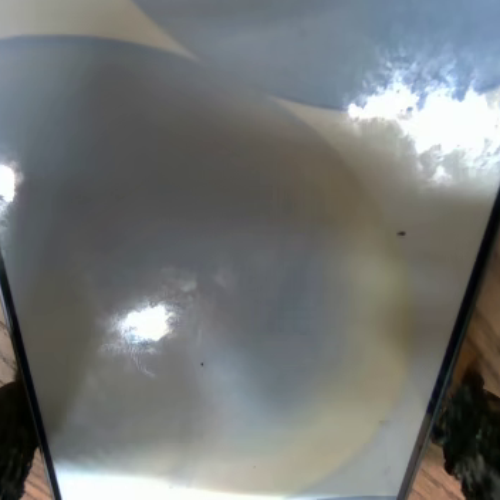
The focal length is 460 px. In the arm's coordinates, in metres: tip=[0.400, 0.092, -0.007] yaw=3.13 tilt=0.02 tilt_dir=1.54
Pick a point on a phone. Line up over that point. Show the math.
Phone: at (246, 149)
Where the gripper would land: (245, 408)
Gap right in the image ≈ 0.000 m
Gap up in the image ≈ 0.055 m
Image right, in the arm's axes = (cos(yaw), sin(yaw)) = (cos(3.13), sin(3.13)) = (-1.000, 0.012)
Image up, in the arm's axes = (-sin(yaw), cos(yaw)) = (-0.012, -1.000)
Move = gap right × image right + gap up × image up = 0.000 × (-1.000, 0.012) + 0.055 × (-0.012, -1.000) = (-0.001, -0.055) m
Goal = tip + move = (0.400, 0.092) + (-0.001, -0.055) = (0.399, 0.037) m
Distance to move = √((-0.001)² + (-0.055)²) = 0.055 m
Lined up before moving (within 0.02 m)? 0.055 ≥ 0.02, so no
